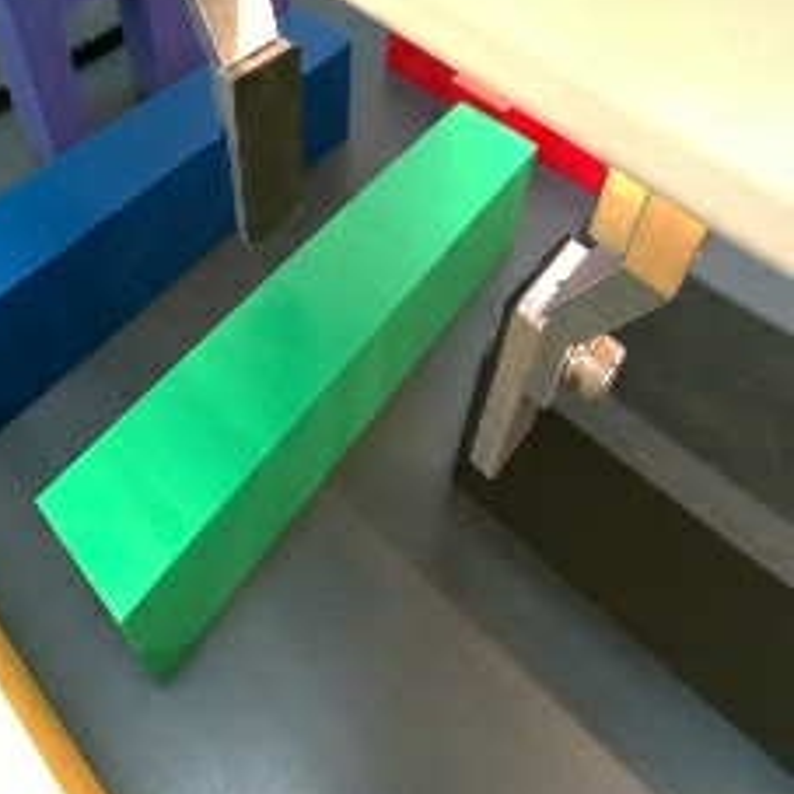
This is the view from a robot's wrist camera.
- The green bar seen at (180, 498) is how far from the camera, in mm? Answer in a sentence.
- The green bar seen at (180, 498) appears at a camera distance of 141 millimeters.
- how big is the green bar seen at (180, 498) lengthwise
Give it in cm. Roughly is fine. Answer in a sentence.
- The length of the green bar seen at (180, 498) is about 20 centimeters.
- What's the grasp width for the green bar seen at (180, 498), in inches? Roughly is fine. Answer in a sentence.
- The green bar seen at (180, 498) has a width of 2 inches.
